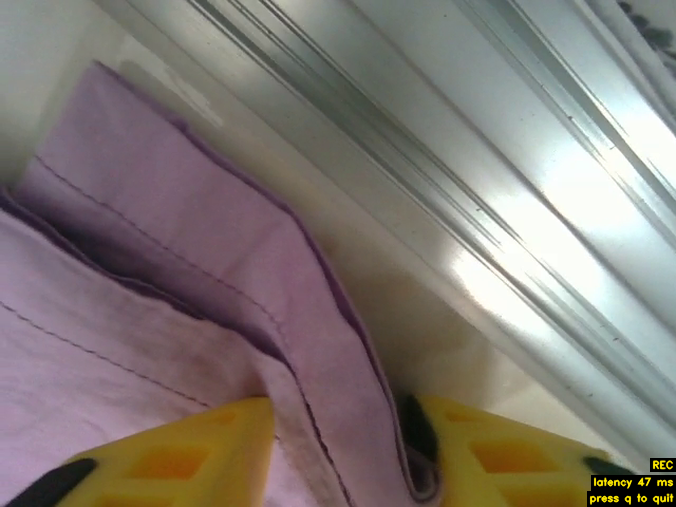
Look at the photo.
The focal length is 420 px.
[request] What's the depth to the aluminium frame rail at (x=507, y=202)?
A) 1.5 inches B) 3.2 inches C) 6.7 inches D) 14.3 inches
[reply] B)
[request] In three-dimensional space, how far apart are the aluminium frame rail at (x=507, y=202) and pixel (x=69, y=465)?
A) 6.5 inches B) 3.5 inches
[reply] B)
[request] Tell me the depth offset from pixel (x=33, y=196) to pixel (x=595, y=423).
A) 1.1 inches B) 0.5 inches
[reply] A)
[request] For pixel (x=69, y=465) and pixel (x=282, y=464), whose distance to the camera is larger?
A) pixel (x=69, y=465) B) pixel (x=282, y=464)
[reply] B)
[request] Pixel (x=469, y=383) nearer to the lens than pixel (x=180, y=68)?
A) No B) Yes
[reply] A)
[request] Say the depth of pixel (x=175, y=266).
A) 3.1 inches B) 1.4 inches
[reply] A)
